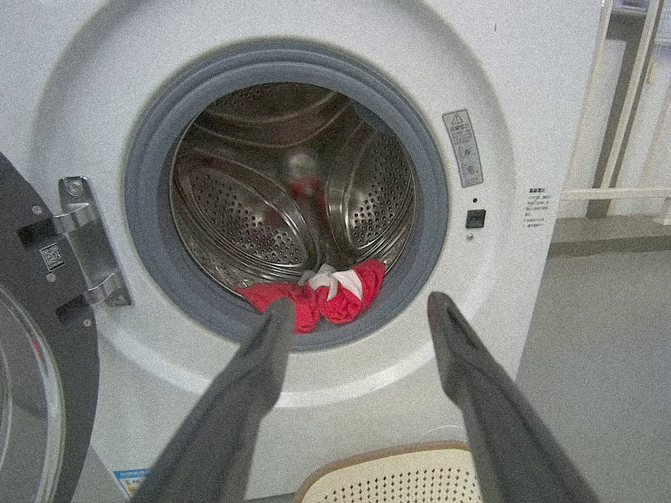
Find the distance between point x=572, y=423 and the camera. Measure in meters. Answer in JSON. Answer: {"estimate_m": 0.609}
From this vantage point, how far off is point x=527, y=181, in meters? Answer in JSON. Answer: {"estimate_m": 0.329}
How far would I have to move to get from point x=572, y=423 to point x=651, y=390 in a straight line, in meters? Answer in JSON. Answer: {"estimate_m": 0.223}
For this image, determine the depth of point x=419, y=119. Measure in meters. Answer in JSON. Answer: {"estimate_m": 0.312}
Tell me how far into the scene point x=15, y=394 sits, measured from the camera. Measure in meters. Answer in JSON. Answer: {"estimate_m": 0.251}
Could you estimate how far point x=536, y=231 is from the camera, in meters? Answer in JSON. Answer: {"estimate_m": 0.357}
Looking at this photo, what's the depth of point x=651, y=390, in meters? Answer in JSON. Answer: {"estimate_m": 0.650}
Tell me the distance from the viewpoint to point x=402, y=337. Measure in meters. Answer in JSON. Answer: {"estimate_m": 0.429}
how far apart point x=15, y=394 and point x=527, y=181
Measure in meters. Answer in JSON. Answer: {"estimate_m": 0.459}
